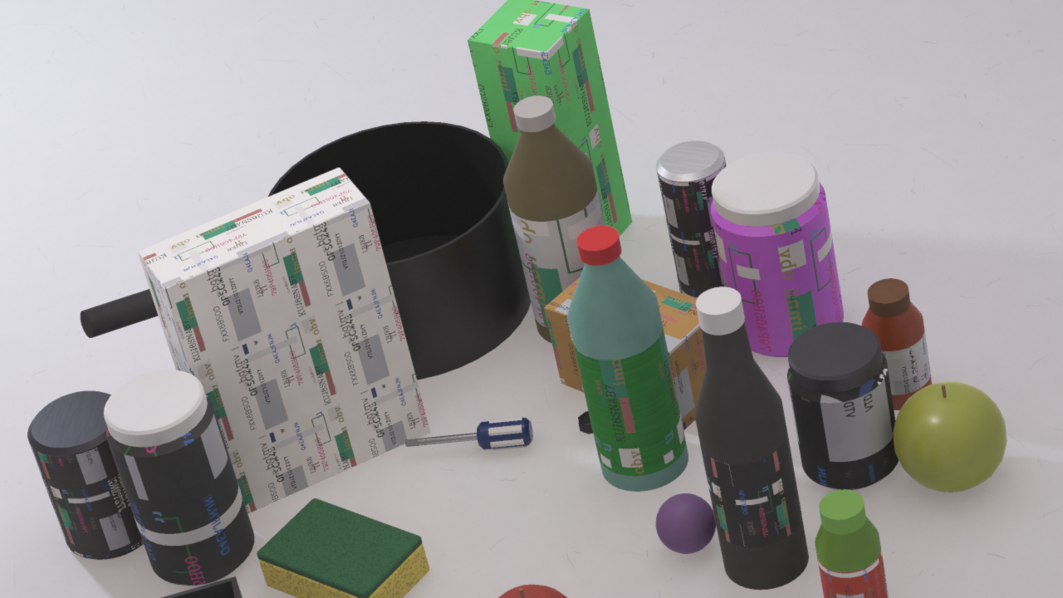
Taking depth into account, what's the distance between the ball near [685, 523] and the surface at [845, 409]? Use m. Digits only.
=> 0.14
Need depth of the surface at [814, 201] from the camera. Use m. Digits only.
=> 2.19
Checking: how far is the bottle near [624, 369] from my camera right now? Use m. Digits only.
=> 2.09
From where this photo was taken, how far away is the surface at [878, 476]? Use m. Digits only.
=> 2.11
I want to know how far the can near [83, 476] is from the bottle near [624, 369]. Use m. Digits only.
=> 0.41
how far away is the ball near [685, 523] from the camera in this shot
Use m. Digits only.
=> 2.07
